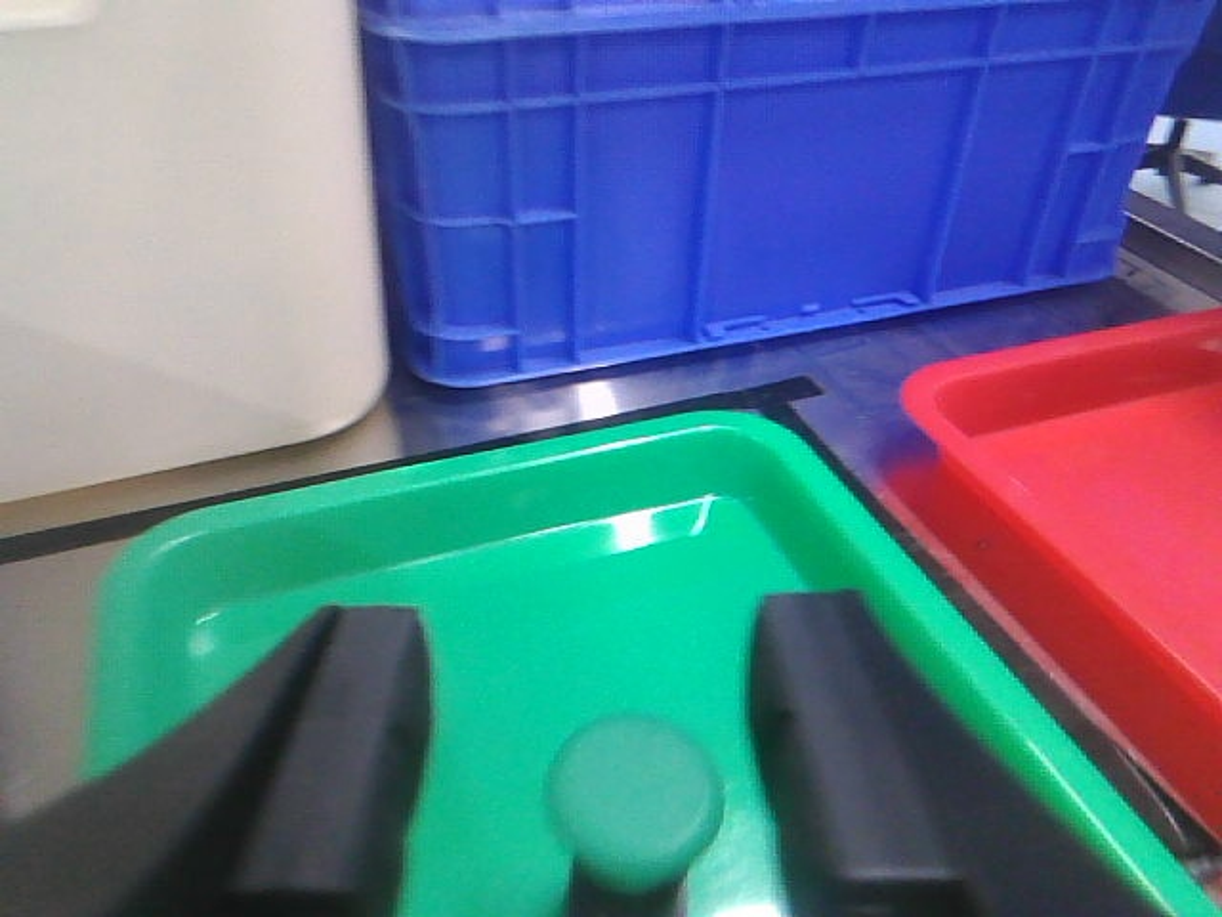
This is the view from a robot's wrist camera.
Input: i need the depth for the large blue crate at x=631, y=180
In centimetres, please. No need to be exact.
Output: approx. 42 centimetres
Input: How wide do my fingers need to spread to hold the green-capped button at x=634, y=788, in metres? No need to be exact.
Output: approx. 0.04 metres
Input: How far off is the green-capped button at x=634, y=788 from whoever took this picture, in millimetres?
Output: approx. 200 millimetres
